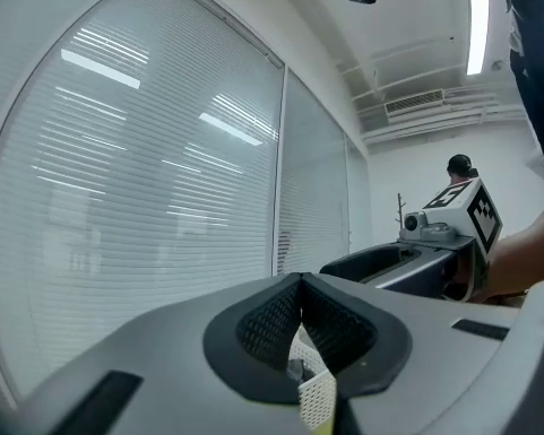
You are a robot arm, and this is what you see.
Quick one: depth of the spot at (412,52)? -> about 107.8 centimetres
Camera-to-spot at (368,96) range? -> about 199.3 centimetres
Which is further off, the spot at (310,222) or the spot at (277,184)? -> the spot at (310,222)
